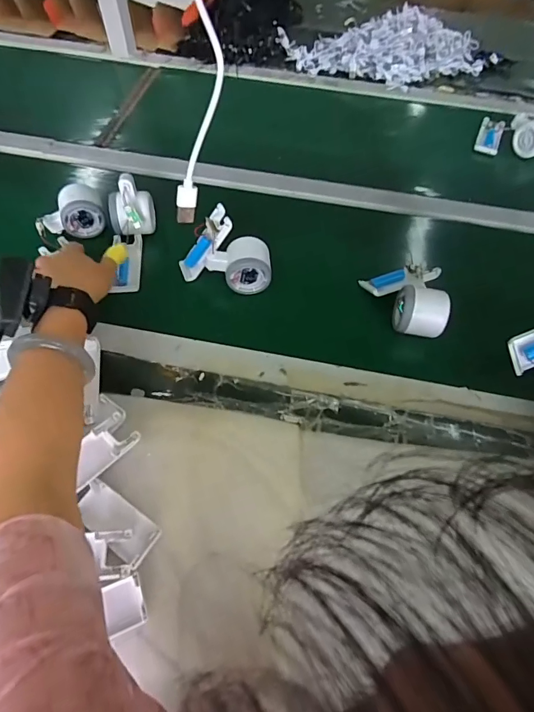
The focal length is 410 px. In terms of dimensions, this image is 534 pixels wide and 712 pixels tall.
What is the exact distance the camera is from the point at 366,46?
0.819 metres

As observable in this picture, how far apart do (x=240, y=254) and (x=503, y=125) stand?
578 millimetres

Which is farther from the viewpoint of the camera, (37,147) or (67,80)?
(67,80)

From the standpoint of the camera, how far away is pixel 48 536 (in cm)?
23.9

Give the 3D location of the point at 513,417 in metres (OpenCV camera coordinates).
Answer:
(0.280, 0.070, 0.465)

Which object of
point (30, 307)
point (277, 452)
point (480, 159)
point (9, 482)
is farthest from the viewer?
point (480, 159)

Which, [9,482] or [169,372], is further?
[169,372]

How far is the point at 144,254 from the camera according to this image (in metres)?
0.575

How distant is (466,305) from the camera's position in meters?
0.793

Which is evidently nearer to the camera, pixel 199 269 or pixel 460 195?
pixel 199 269

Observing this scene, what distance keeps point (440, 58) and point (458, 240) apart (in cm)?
41.9

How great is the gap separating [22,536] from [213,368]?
0.280 m

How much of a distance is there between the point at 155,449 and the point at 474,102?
0.871 m

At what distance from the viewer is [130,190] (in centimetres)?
54.7

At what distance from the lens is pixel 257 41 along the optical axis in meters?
0.886

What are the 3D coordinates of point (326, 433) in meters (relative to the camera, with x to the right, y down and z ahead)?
(0.065, 0.084, 0.444)

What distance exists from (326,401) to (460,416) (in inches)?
5.92

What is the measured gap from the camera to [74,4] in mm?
867

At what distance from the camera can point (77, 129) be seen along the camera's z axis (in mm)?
1339

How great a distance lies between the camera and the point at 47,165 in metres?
0.662

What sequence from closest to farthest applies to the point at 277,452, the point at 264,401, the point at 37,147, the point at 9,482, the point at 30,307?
the point at 9,482
the point at 30,307
the point at 277,452
the point at 264,401
the point at 37,147

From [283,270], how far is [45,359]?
34.5 centimetres

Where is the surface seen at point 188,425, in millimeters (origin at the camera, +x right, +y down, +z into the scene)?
(-81, 72, 423)
